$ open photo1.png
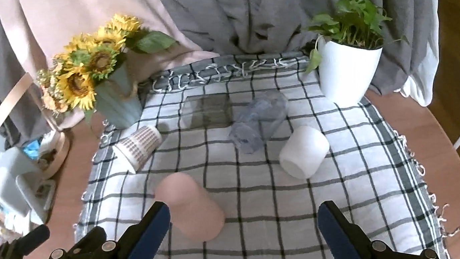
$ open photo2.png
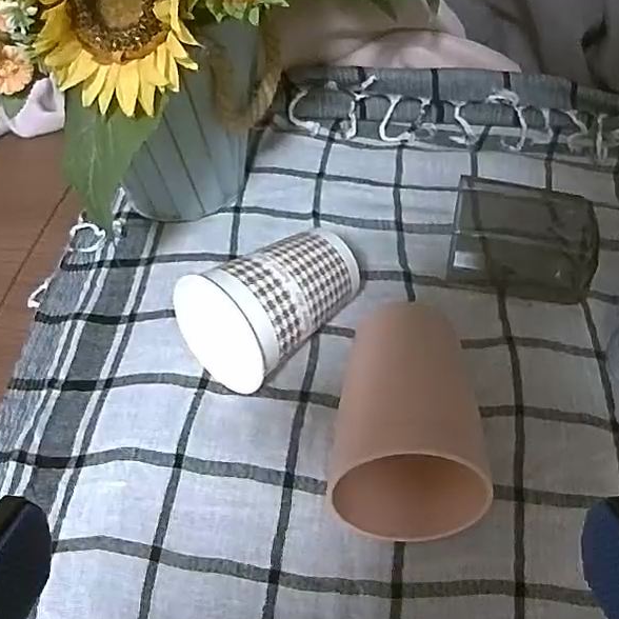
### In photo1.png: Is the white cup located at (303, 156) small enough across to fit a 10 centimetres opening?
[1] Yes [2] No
1

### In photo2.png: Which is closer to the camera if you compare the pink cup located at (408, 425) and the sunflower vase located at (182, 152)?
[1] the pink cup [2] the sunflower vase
1

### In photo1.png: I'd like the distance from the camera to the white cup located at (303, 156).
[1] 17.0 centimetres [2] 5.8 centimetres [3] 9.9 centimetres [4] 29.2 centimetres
4

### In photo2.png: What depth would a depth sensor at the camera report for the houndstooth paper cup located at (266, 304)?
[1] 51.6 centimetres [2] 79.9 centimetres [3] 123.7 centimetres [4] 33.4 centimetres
4

